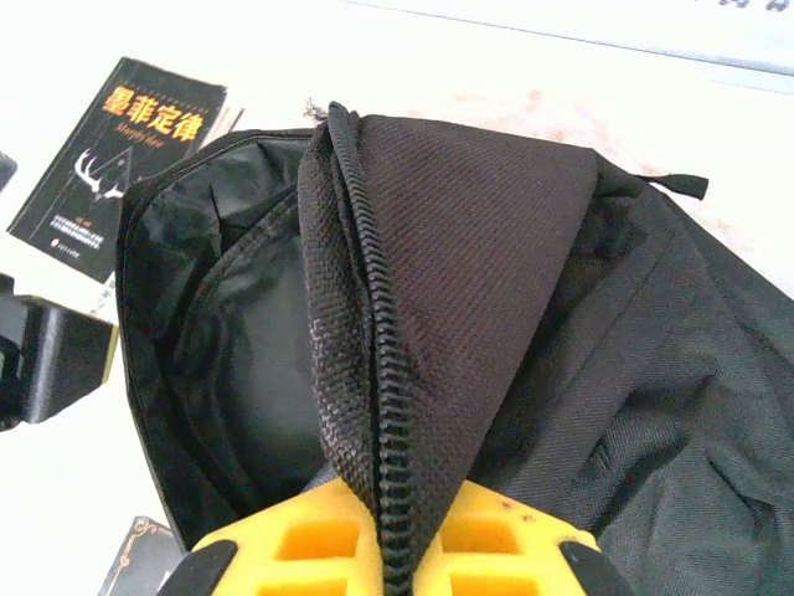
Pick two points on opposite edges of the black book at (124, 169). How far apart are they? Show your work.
True size: about 20.5 cm
Endpoints: (63, 261), (185, 78)
Size in pixels = sqrt((185 - 63)^2 + (261 - 78)^2) = 220 px
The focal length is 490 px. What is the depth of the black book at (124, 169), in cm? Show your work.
Distance = focal length * true size / size in pixels = 490 * 20.5 / 220 = 45.7 cm
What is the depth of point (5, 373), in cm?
21.8
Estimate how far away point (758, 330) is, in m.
0.31
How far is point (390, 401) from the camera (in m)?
0.07
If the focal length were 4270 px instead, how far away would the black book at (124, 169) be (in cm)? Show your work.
Distance = focal length * true size / size in pixels = 4270 * 20.5 / 220 = 397.9 cm
